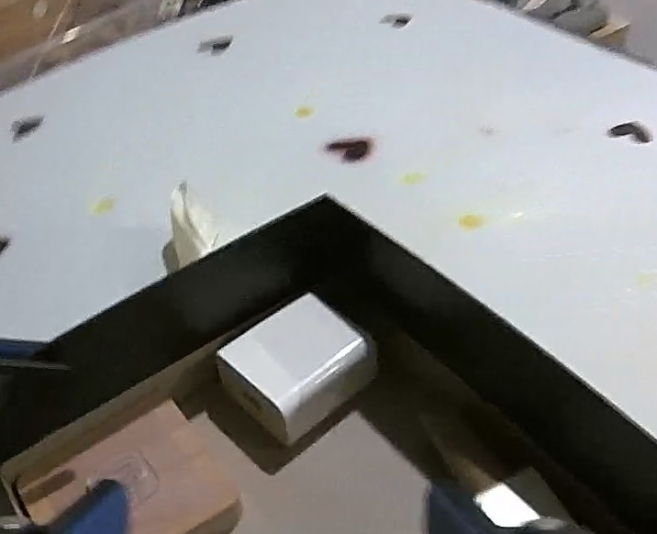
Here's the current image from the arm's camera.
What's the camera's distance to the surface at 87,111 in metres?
0.514m, roughly.
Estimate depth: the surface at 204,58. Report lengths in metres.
It's about 0.568m away.
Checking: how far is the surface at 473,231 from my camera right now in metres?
The depth is 0.372m.
